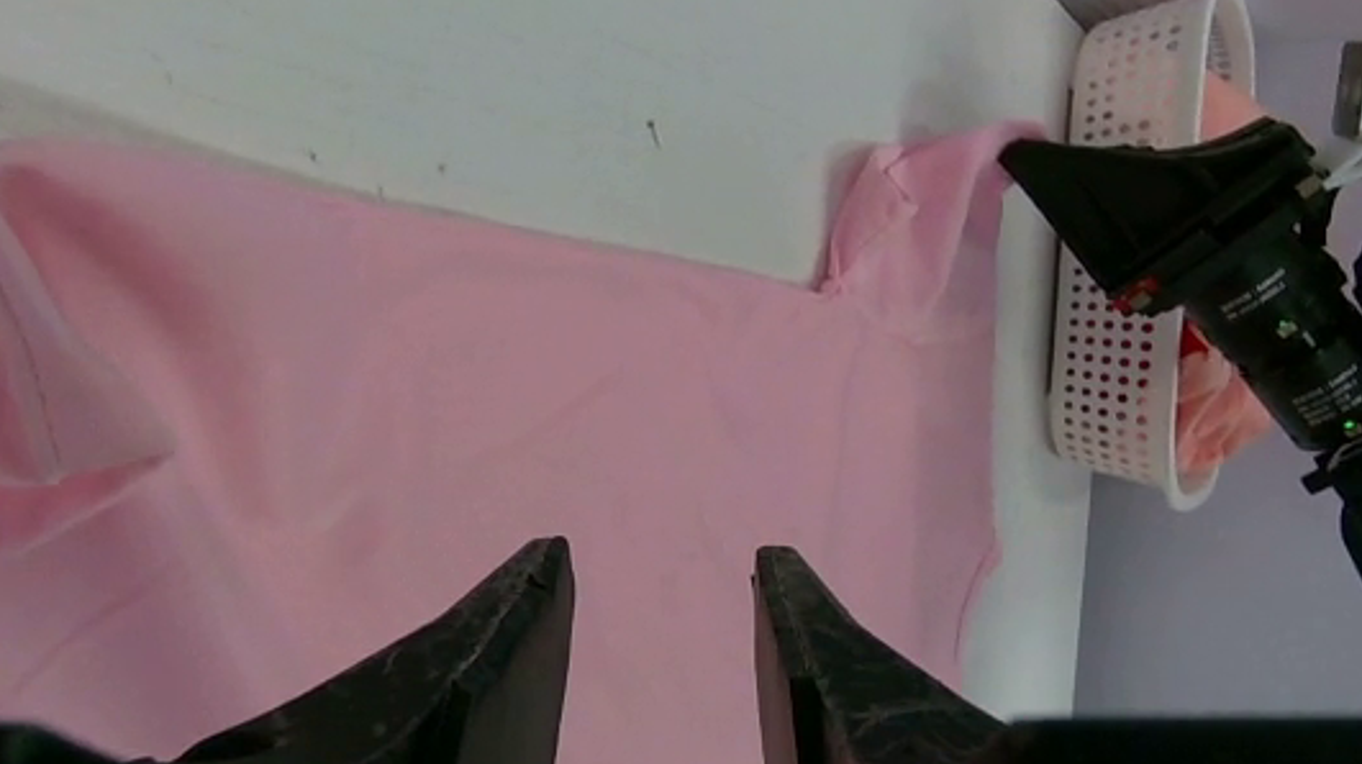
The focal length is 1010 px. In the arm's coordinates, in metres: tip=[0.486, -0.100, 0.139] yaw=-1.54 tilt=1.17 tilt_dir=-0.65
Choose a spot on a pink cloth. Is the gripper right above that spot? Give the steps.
Pink cloth: pixel (537, 419)
Where the gripper would land: (213, 502)
Error right in the picture ≈ 0.098 m
Error up in the picture ≈ 0.014 m
Picture right, in the arm's axes = (cos(yaw), sin(yaw)) = (cos(-1.54), sin(-1.54)) = (0.031, -1.000)
Picture up, in the arm's axes = (-sin(yaw), cos(yaw)) = (1.000, 0.031)
Move = error right × picture right + error up × picture up = 0.098 × (0.031, -1.000) + 0.014 × (1.000, 0.031) = (0.017, -0.098) m
New position = tip + move = (0.486, -0.100) + (0.017, -0.098) = (0.503, -0.198) m
Length of the move = √(0.017² + (-0.098)²) = 0.099 m
Lined up (within 0.02 m)? 0.099 ≥ 0.02, so no
